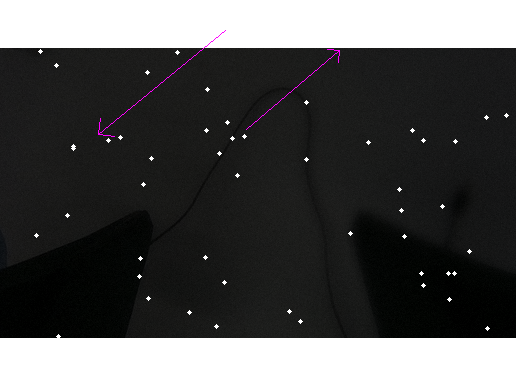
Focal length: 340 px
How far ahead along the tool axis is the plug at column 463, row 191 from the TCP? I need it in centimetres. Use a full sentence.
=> Along the gripper's pointing direction, the plug at column 463, row 191 lies ahead of the fingertips by 8.6 cm.
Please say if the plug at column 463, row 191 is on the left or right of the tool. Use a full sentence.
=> The lateral correction needed for the plug at column 463, row 191 is to the right.
